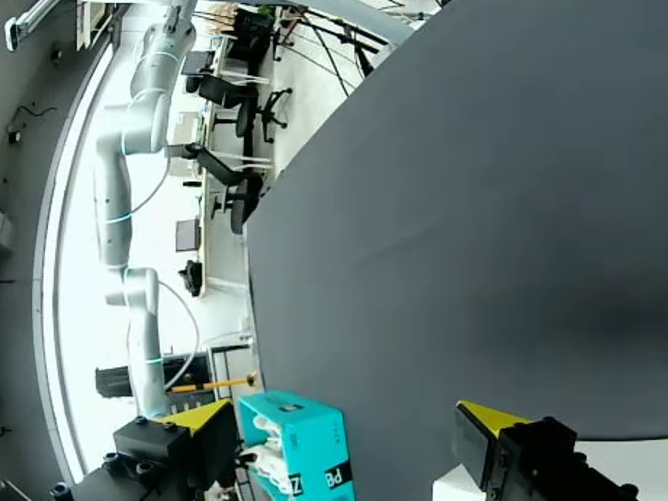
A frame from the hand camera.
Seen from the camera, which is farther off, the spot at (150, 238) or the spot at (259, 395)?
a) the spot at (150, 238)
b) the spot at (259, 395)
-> a
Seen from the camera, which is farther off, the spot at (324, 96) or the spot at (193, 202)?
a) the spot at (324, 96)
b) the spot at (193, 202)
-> b
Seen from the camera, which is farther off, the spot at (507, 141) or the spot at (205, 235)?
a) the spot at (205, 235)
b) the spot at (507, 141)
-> a
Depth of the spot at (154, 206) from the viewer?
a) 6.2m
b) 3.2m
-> b
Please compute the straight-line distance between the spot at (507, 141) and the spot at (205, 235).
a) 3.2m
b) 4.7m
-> a
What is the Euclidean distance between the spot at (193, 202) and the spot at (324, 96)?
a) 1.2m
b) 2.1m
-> b
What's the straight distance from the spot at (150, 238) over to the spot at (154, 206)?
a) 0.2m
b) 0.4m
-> b
